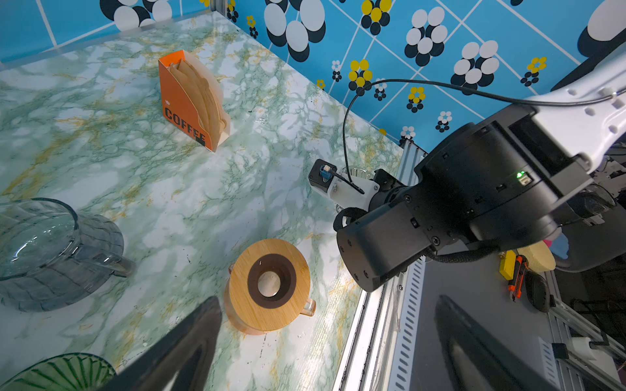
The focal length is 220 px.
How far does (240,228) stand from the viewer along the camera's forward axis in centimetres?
38.4

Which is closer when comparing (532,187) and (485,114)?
(532,187)

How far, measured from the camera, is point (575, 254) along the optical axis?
3.200 feet

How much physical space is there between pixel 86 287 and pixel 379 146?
62.9 cm

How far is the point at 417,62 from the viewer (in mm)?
585

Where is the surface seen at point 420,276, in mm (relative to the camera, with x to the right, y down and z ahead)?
(206, 197, 482)

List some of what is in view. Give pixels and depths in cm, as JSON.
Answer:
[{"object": "coffee filters", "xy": [202, 92], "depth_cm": 38.5}]

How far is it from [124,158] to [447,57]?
2.348ft

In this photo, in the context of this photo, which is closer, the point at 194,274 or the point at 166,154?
the point at 194,274

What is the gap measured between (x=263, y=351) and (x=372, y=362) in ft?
0.597

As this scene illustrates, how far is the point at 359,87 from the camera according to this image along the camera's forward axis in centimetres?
69.1

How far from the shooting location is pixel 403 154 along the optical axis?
67.8 centimetres

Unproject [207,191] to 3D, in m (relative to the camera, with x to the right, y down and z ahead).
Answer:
(-0.214, 0.017, 0.394)

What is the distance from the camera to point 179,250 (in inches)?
13.14

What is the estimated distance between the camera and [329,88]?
0.732m

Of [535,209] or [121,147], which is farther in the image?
[121,147]

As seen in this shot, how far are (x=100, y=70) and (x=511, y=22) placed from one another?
0.846m

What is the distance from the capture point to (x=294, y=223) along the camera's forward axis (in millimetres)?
429
